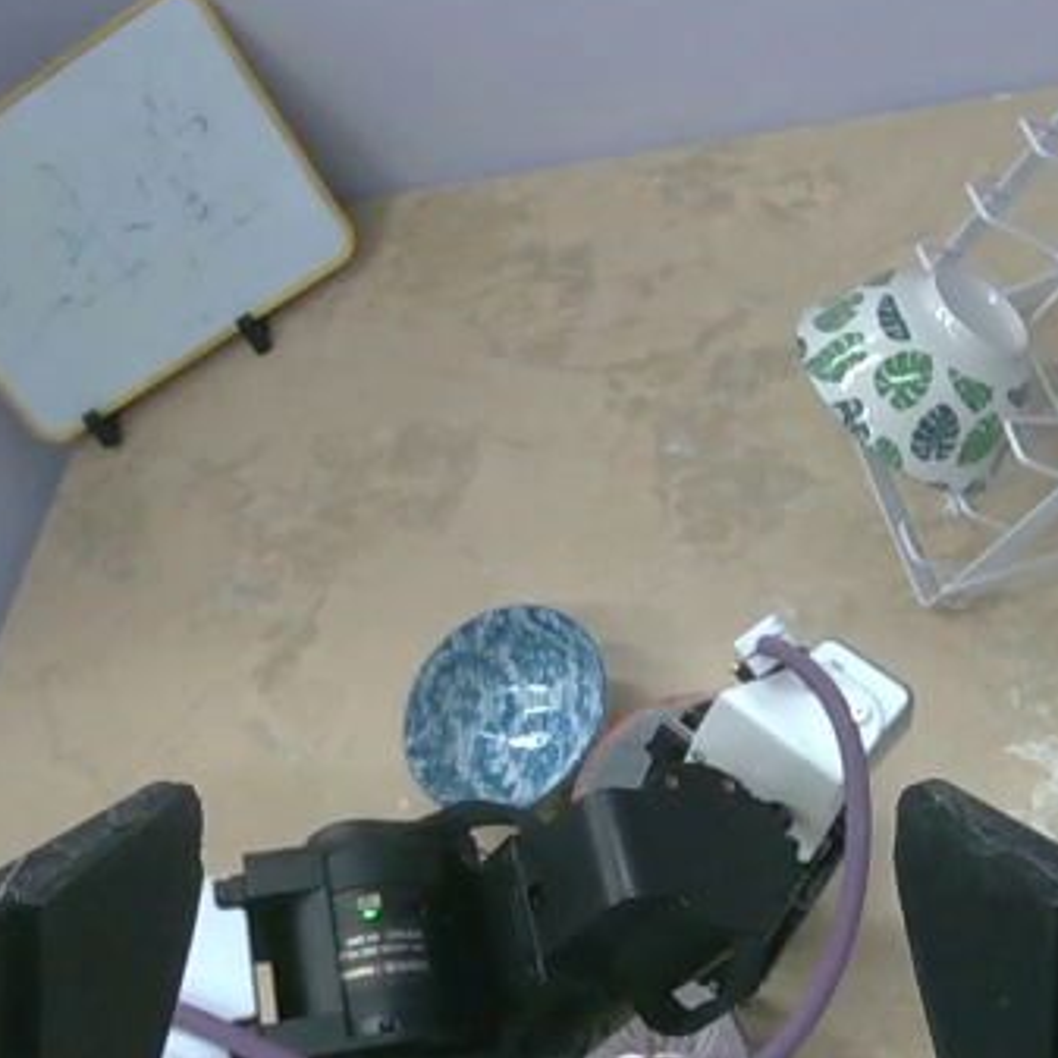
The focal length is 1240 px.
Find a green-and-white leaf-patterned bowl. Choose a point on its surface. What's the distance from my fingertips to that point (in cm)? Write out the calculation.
Where the fingertips would meet: at (546, 807), depth ≈ 15.0 cm
Green-and-white leaf-patterned bowl: at (915, 359), depth ≈ 52.7 cm
Ahead = object depth − fingertip depth = 52.7 − 15.0 = 37.7 cm
Right of the fingertips ≈ 15.5 cm
Down from the fingertips ≈ -15.1 cm
Total distance = √(ahead² + right² + down²) = √(37.7² + 15.5² + (-15.1)²) = 43.5 cm
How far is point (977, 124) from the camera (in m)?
0.73
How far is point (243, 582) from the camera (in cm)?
84.6
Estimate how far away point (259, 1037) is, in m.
0.34
